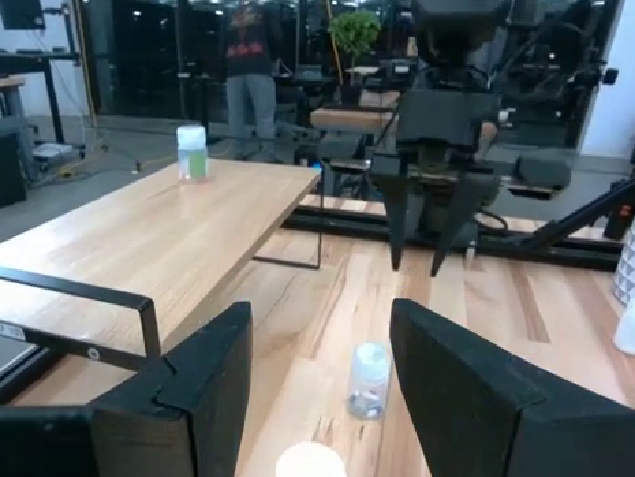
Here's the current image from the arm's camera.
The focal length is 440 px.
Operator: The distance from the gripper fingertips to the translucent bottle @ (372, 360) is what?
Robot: 10.9 in.
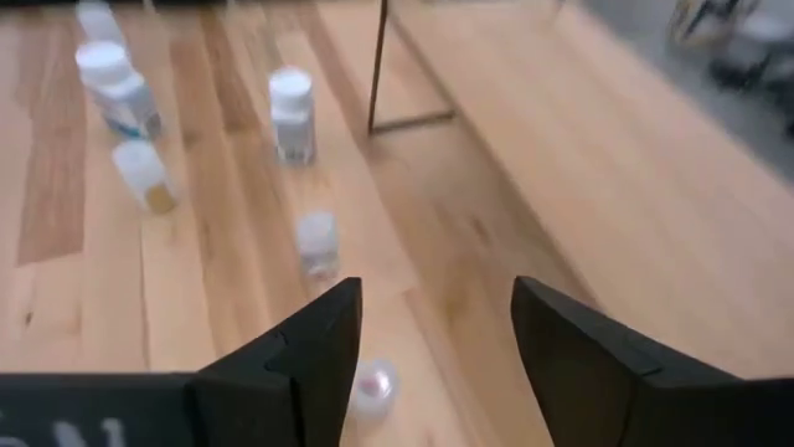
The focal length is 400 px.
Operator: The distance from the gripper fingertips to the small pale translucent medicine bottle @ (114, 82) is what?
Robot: 15.6 in.
